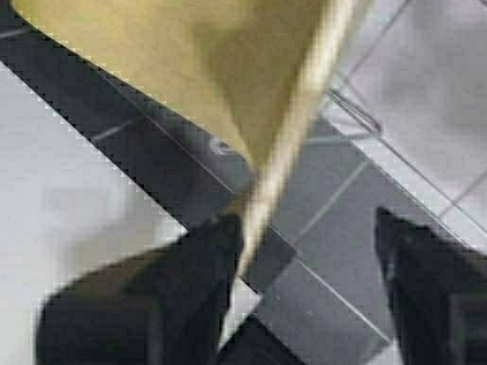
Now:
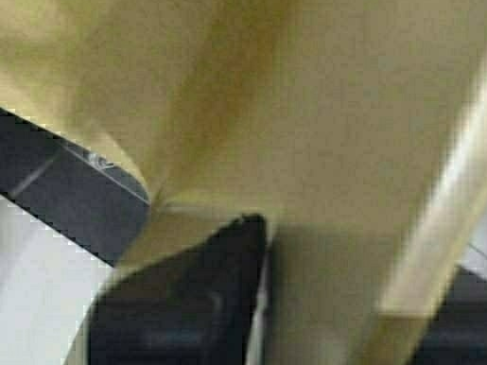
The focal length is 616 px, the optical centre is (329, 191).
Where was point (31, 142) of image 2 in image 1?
[151, 131]
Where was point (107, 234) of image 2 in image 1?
[201, 211]
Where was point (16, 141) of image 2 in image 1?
[140, 129]
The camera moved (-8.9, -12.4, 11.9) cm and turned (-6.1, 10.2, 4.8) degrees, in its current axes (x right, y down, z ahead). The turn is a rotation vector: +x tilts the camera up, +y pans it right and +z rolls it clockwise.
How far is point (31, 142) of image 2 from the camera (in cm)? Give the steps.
Same point in image 1: (151, 131)
Lens distortion: small
Corrected for the turn = (151, 131) rotated by (6.1, -10.2, -4.8) degrees = (13, 78)
Disparity in y = 78 - 142 = -64 px
Pixels from centre = 78 - 191 = -113 px
Depth = (focal length × move down - pixels from centre × move ahead) / disparity = (616 × (-12.4) - (-113) × 11.9) / (-64) = (-7638.4 - (-1344.7)) / (-64) = -6293.7 / (-64) = 98.3 cm
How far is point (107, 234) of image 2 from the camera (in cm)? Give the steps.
Same point in image 1: (201, 211)
Lens distortion: small
Corrected for the turn = (201, 211) rotated by (6.1, -10.2, -4.8) degrees = (80, 161)
Disparity in y = 161 - 234 = -73 px
Pixels from centre = 161 - 191 = -30 px
Depth = (focal length × move down - pixels from centre × move ahead) / disparity = (616 × (-12.4) - (-30) × 11.9) / (-73) = (-7638.4 - (-357)) / (-73) = -7281.4 / (-73) = 99.7 cm
